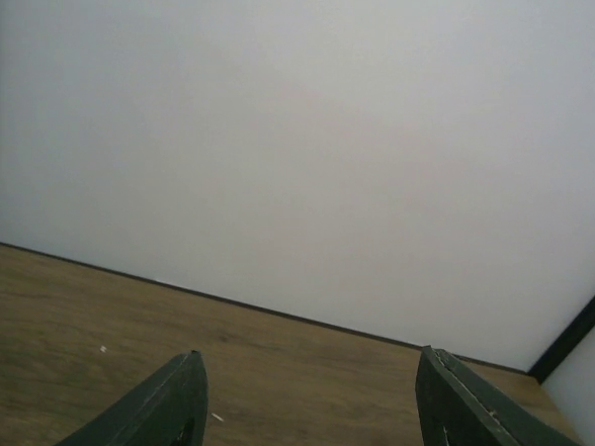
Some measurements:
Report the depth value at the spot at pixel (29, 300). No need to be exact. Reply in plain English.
The spot at pixel (29, 300) sits 0.57m from the camera.

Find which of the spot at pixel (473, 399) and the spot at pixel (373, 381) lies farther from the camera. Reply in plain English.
Comparing the spot at pixel (473, 399) with the spot at pixel (373, 381), the object at greater depth is the spot at pixel (373, 381).

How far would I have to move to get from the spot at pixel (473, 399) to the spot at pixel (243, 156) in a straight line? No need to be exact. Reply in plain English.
The spot at pixel (473, 399) and the spot at pixel (243, 156) are 0.60m apart.

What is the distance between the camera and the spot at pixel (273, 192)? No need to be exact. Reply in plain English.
The depth of the spot at pixel (273, 192) is 0.67m.

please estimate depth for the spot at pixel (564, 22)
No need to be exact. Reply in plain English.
Measured from the camera, the spot at pixel (564, 22) is 0.58m away.

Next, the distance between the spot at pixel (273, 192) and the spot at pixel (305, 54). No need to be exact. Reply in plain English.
distance from the spot at pixel (273, 192) to the spot at pixel (305, 54) is roughly 0.22m

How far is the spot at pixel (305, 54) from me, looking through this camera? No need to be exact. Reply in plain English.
Relative to the camera, the spot at pixel (305, 54) sits at a depth of 0.58m.

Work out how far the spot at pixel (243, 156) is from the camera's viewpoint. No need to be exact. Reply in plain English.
The depth of the spot at pixel (243, 156) is 0.64m.

